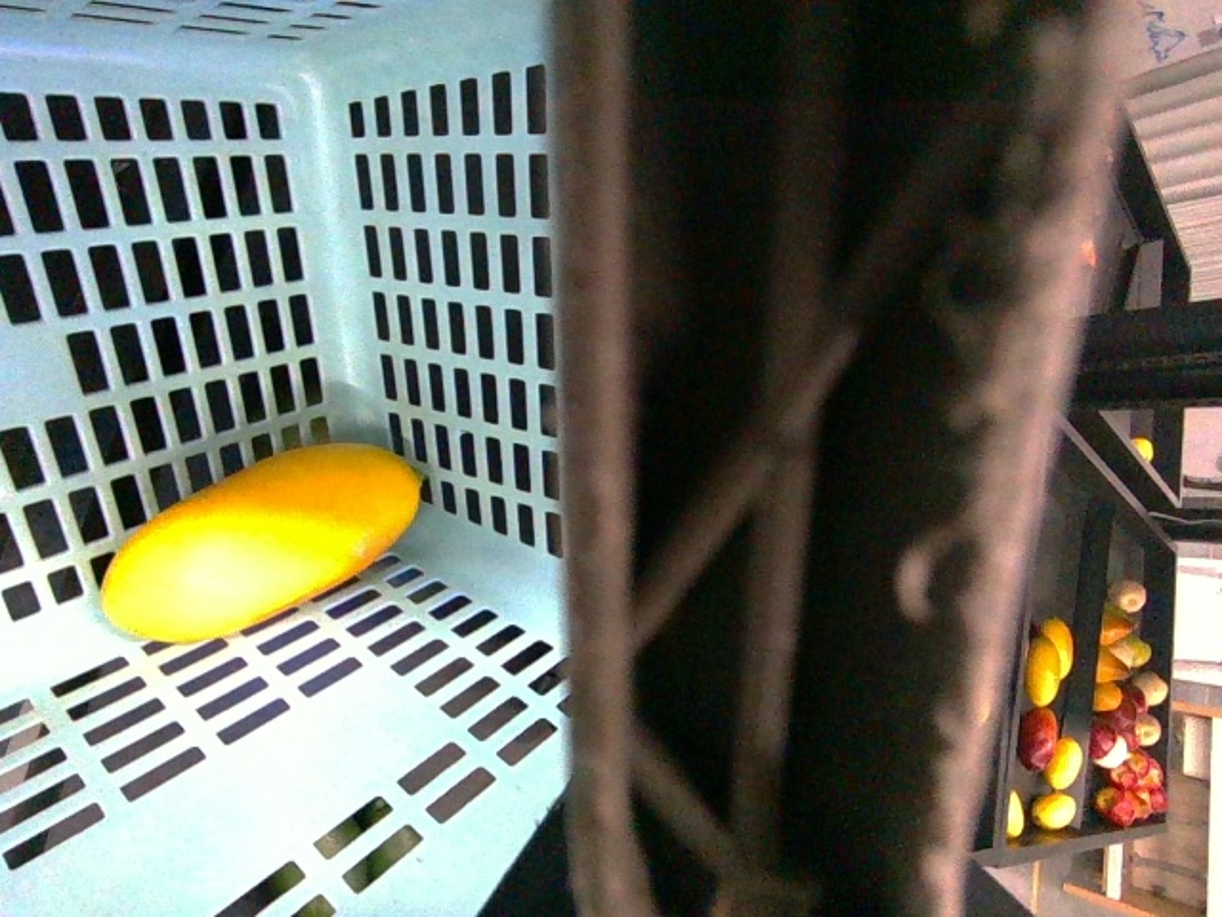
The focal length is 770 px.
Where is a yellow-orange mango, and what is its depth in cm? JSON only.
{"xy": [258, 539], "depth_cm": 26.9}
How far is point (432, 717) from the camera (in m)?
0.259
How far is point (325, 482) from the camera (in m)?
0.293
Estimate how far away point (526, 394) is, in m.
0.278
